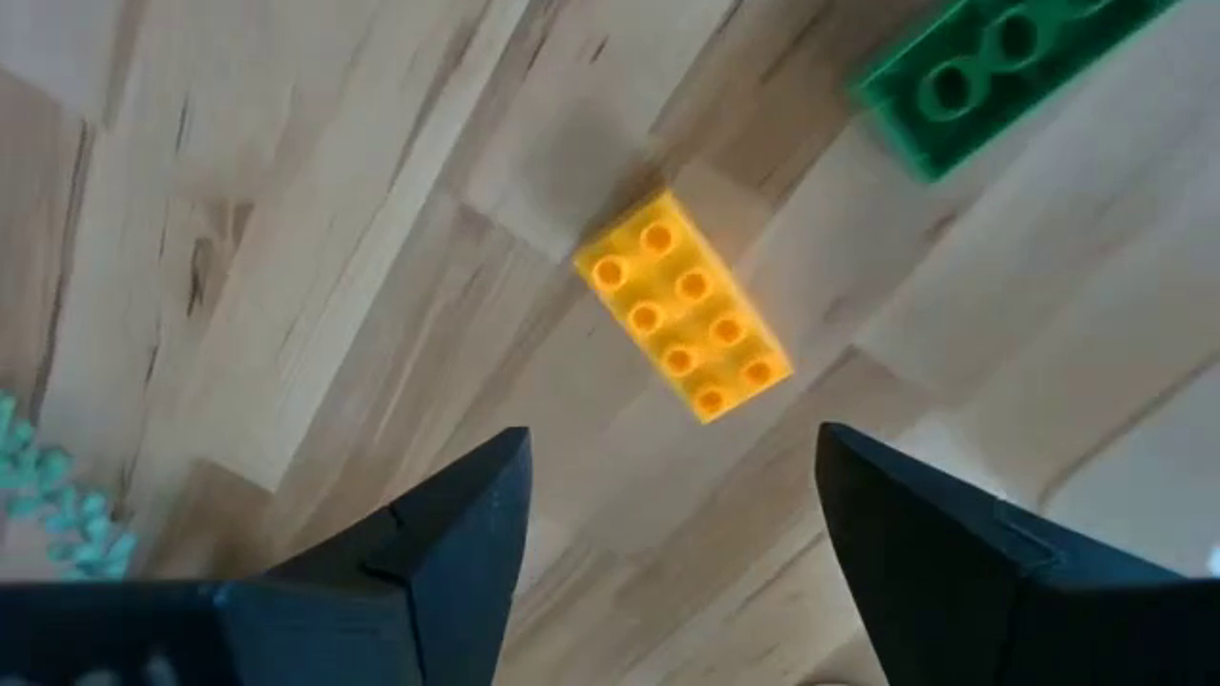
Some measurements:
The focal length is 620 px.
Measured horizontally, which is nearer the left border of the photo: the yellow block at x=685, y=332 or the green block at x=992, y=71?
The yellow block
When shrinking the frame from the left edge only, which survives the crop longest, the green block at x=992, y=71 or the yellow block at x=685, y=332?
The green block
